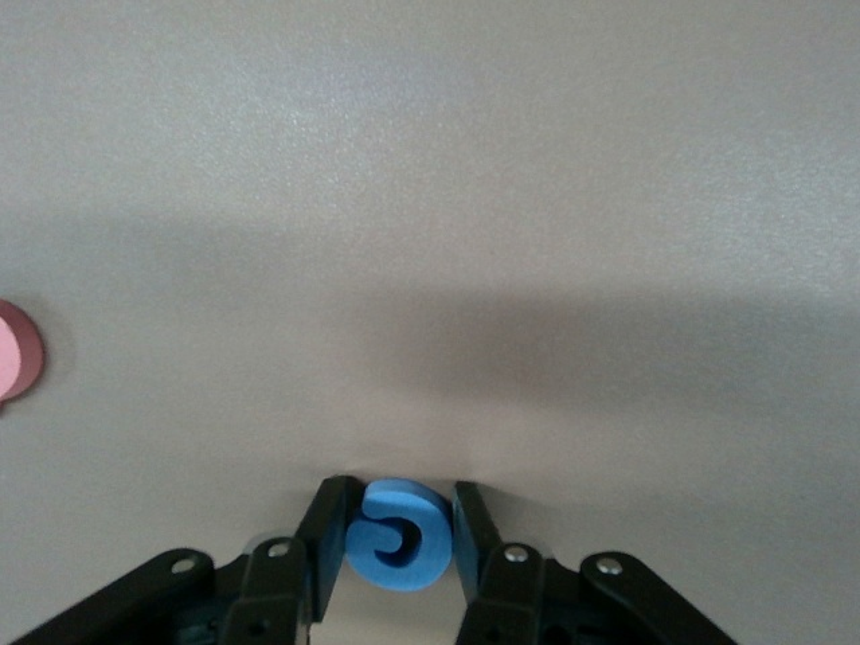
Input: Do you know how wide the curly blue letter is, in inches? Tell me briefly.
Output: Approximately 1.2 inches.
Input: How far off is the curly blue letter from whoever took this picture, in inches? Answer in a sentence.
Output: The curly blue letter sits about 5.9 inches away.
